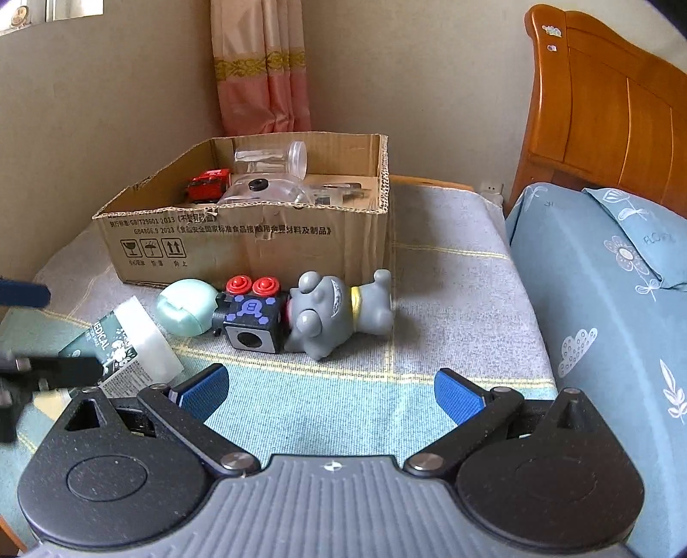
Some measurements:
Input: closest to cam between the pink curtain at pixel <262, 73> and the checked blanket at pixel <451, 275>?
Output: The checked blanket
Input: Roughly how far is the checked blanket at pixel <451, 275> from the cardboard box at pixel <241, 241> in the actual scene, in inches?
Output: 7.1 inches
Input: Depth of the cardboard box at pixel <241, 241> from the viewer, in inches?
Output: 8.5 inches
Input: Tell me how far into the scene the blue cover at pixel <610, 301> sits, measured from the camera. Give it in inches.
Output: 15.9 inches
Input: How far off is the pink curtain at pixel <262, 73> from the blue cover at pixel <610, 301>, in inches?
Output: 34.1 inches
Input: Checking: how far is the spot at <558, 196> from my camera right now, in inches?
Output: 27.1 inches
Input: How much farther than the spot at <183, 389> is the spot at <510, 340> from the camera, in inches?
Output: 4.8 inches
